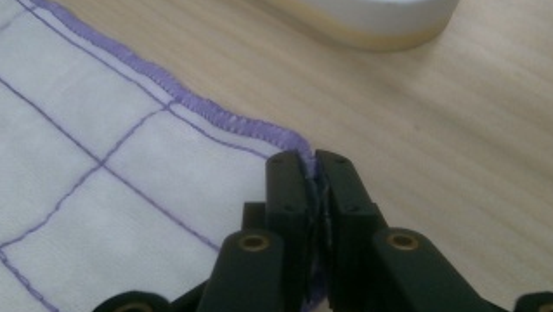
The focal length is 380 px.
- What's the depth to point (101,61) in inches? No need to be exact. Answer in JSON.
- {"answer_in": 6}
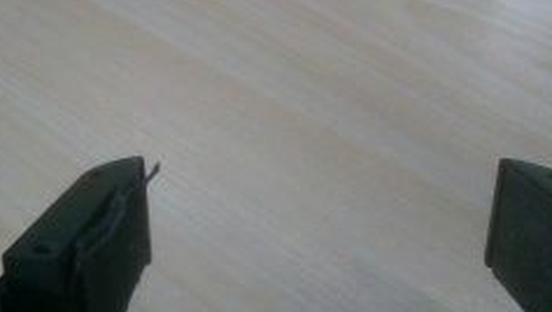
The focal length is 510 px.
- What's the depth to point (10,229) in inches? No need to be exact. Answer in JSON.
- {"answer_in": 6}
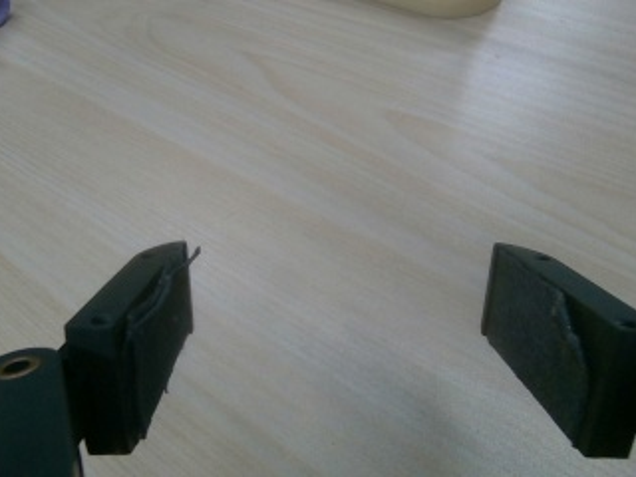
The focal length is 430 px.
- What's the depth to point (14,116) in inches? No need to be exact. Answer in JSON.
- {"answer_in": 8}
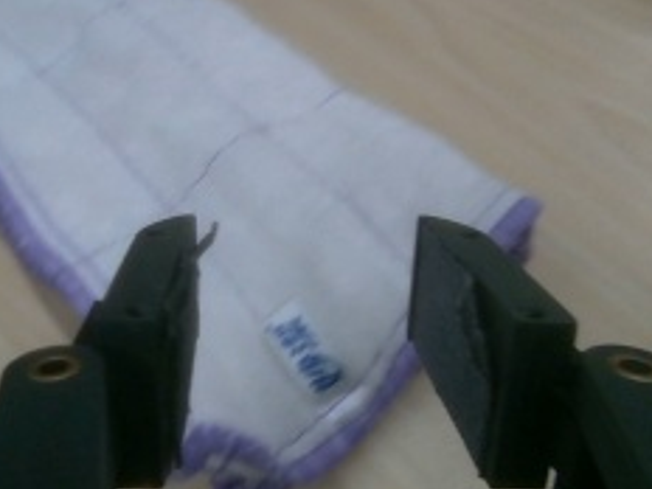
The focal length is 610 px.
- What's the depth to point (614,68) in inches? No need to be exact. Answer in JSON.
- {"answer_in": 10}
